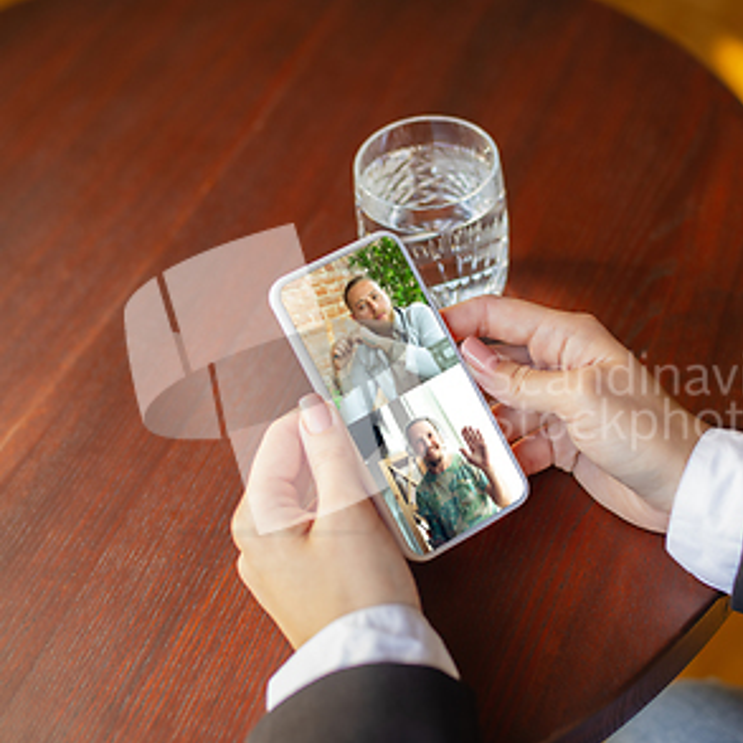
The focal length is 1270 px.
distance from camera to the smartphone @ 399,394? Report lengths in millimetres. Tell me briefly.
Its depth is about 597 millimeters.

If I'm looking through this camera, how far away is the white shirt cuff @ 361,647? Report lengths in millimetres. Tell me briefly.
Close to 533 millimeters.

camera to the glass of water @ 437,201 distance pls
Report lengths in millimetres. Tell me briefly.
678 millimeters, roughly.

Is point 191,122 less than 420 millimeters out from the lens?
No

From where this photo was taken, how far away is point 632,54? Report lengths in millimetres. Tell me briefly.
About 822 millimeters from the camera.

Point 226,341: less than 1000 millimeters from camera?
Yes

Say the depth of point 483,455. Report lengths in millimetres. Tell me briefly.
Close to 587 millimeters.

